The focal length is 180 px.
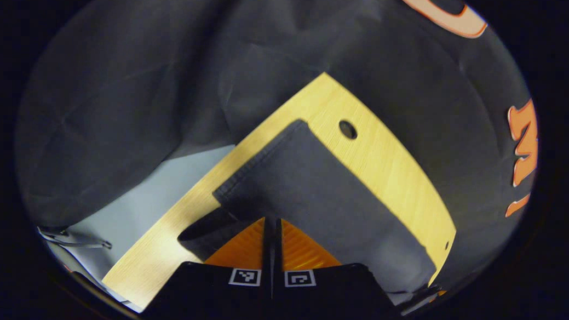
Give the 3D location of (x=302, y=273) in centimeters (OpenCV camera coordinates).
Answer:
(0.9, 6.3, 6.8)

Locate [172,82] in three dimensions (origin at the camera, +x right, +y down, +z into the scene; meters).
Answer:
(-0.335, -0.262, 0.400)

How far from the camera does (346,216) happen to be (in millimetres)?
295

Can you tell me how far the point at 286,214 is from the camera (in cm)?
25.6

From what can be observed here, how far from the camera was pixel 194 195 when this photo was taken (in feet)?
0.71

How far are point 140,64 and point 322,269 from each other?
514mm

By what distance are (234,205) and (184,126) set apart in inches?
24.39

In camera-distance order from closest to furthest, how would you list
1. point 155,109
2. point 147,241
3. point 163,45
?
point 147,241 → point 163,45 → point 155,109

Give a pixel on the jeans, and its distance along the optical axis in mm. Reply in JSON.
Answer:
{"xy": [319, 200], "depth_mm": 286}

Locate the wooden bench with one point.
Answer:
[390, 167]

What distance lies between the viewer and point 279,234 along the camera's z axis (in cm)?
12.0

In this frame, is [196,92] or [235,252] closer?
[235,252]

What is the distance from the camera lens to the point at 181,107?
1.793 ft

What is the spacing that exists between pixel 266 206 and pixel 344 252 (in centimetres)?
17.8

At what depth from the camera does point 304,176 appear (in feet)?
0.95

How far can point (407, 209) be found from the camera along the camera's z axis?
1.225 feet

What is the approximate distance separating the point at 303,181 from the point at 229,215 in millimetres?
132

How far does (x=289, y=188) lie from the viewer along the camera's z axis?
27.3 cm

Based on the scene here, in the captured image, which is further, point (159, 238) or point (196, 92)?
point (196, 92)
